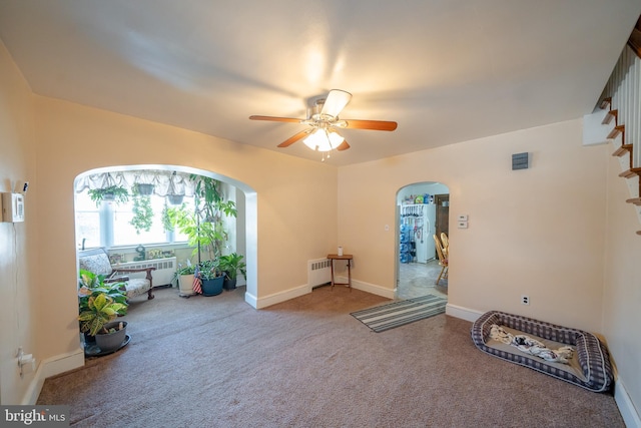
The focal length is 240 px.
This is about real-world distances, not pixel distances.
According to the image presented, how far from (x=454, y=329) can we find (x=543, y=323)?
2.93 ft

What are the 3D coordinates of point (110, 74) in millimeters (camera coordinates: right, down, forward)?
(-1506, -999, 1705)

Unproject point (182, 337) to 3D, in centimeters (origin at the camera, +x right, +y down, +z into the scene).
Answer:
(-160, 143, 275)

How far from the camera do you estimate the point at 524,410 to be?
1.75 metres

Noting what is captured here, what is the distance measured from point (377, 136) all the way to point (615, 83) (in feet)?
6.51

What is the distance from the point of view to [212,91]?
192 centimetres

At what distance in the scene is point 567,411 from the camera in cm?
174

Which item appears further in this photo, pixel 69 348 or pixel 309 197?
pixel 309 197

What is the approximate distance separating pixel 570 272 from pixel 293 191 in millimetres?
3611

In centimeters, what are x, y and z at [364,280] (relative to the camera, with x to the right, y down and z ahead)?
(82, 124, 447)

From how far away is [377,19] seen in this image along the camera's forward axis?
47.5 inches

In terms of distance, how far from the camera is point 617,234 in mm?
2076

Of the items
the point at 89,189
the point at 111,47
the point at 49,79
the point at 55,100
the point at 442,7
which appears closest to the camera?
the point at 442,7

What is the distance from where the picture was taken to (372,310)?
139 inches

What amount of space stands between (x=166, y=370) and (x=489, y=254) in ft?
12.4

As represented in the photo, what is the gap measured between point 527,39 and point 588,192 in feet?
6.75

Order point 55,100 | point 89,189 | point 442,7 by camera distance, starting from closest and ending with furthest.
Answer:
1. point 442,7
2. point 55,100
3. point 89,189

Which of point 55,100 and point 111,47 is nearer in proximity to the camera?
point 111,47

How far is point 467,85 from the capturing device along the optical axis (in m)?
1.82

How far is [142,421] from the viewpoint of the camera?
164 centimetres

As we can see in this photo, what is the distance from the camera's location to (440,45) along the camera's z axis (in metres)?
1.39

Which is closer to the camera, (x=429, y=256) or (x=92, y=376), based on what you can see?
(x=92, y=376)

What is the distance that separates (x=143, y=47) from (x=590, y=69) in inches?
115
